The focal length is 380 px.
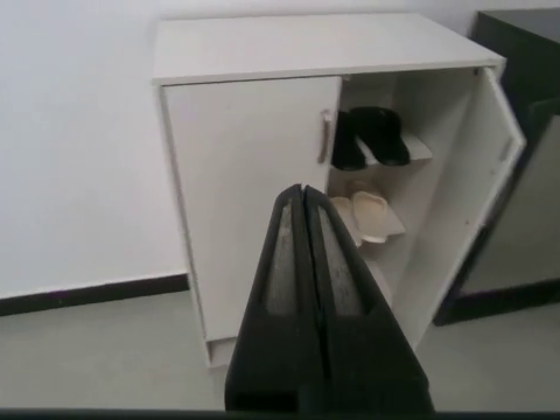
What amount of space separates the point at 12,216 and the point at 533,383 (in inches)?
55.50

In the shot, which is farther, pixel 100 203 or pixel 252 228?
pixel 100 203

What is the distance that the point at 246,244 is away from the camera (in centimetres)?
69.0

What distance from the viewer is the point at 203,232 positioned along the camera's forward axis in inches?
25.21

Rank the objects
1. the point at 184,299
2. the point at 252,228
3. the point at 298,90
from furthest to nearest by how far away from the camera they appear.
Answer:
the point at 184,299 → the point at 252,228 → the point at 298,90

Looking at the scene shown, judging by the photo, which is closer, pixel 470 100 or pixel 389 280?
pixel 470 100

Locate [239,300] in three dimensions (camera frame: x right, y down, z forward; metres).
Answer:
(-0.085, 0.189, 0.798)

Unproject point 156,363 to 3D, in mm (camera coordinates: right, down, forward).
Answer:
(-325, 404, 994)

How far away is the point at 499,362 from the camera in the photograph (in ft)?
3.546

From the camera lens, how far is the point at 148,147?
0.836 meters

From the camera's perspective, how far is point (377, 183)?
102.4cm

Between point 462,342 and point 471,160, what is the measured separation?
67.5 centimetres

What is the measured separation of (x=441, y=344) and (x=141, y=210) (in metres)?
0.907

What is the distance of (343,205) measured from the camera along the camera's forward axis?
0.887 metres

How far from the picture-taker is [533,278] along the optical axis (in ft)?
3.530

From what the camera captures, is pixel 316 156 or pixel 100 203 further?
pixel 100 203

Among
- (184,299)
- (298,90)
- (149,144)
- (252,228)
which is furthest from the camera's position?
(184,299)

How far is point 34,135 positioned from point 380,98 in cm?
75.2

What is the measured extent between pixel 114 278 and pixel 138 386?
30.0cm

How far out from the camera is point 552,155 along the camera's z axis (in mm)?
740

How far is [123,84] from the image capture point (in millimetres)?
740

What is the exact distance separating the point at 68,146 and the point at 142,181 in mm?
171

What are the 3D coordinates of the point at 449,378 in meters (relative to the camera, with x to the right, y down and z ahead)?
(0.460, 0.458, 1.035)
